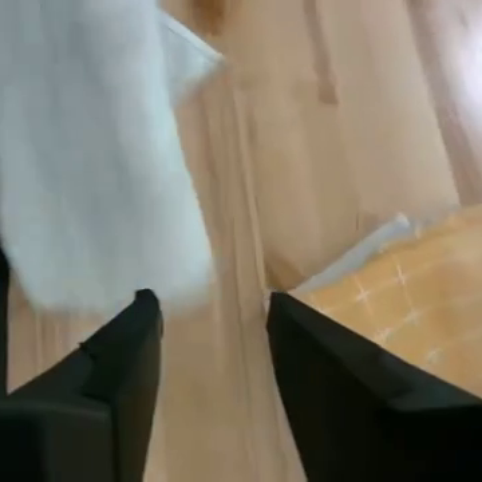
[INFO] the cloth at (450,300) lateral displacement from the jaws (m): 0.18 right
[INFO] lens-to-cloth at (450,300) distance (m): 0.32
